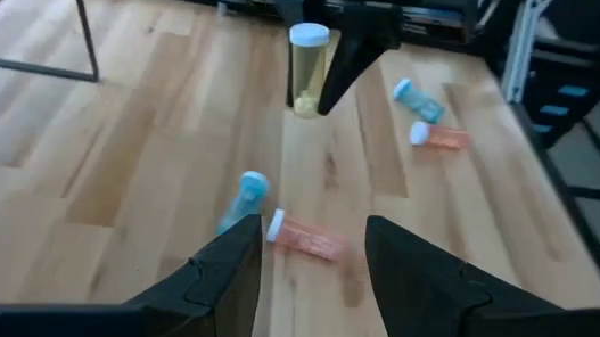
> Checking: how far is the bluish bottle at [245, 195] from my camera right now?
12.4 inches
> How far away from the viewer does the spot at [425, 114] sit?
18.0 inches
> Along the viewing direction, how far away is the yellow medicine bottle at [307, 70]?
10.4 inches
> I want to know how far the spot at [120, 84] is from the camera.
15.4 inches
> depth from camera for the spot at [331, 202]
13.8 inches
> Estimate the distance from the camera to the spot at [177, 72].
16.7 inches
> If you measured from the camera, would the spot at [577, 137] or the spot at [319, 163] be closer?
the spot at [319, 163]
